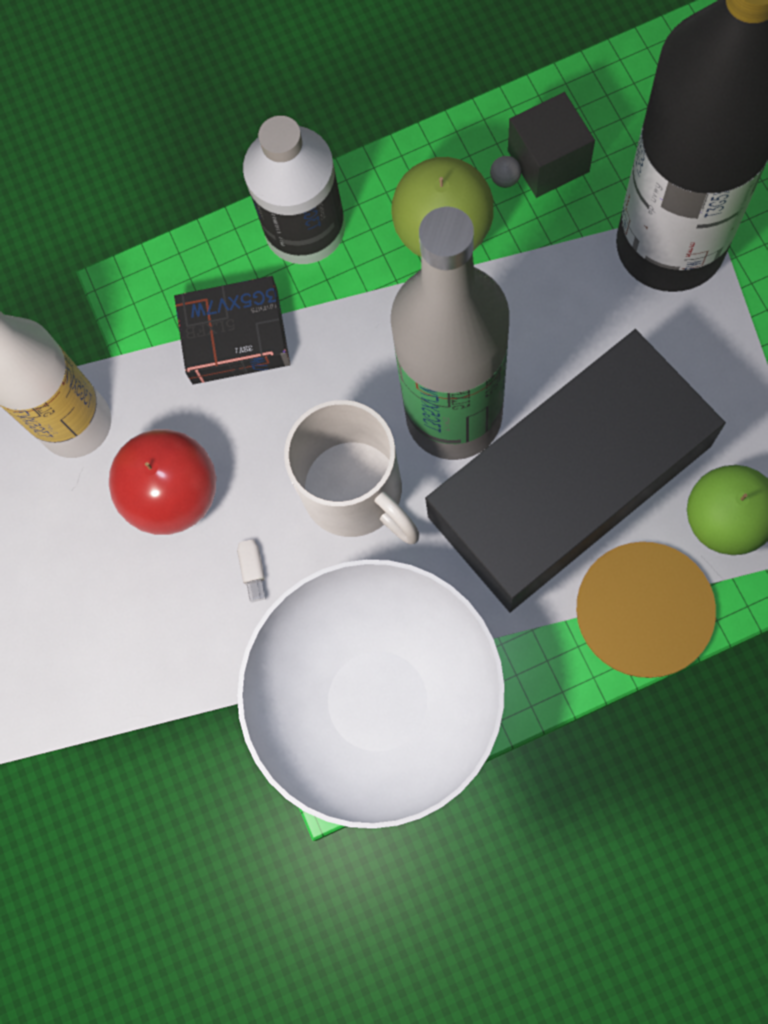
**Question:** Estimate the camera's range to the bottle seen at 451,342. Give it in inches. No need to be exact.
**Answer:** 29

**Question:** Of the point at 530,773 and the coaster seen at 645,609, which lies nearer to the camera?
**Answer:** coaster seen at 645,609

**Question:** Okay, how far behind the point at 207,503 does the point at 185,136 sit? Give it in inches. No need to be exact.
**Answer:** 35

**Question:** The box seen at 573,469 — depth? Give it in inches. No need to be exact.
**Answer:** 35

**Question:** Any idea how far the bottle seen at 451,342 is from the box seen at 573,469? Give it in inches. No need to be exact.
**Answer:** 7

